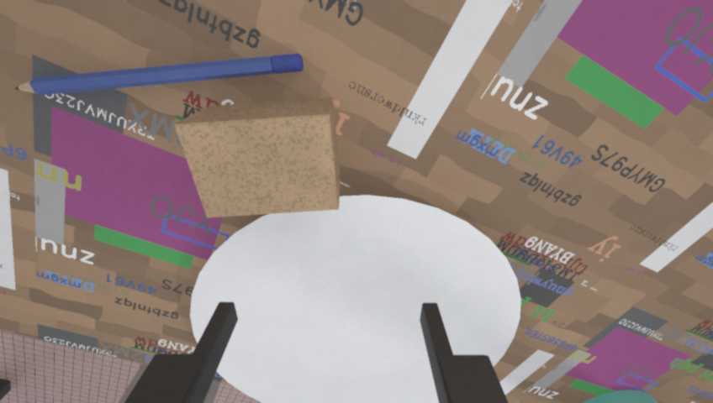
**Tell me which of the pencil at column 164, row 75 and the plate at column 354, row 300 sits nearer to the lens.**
The pencil.

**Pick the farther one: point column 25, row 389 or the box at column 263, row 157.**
Point column 25, row 389.

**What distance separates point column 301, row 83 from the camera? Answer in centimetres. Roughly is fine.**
16cm.

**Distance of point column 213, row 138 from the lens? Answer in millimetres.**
133mm.

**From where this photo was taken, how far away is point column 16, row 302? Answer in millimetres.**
229mm.

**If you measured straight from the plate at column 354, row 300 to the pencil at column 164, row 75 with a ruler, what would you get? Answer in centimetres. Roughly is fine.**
18cm.

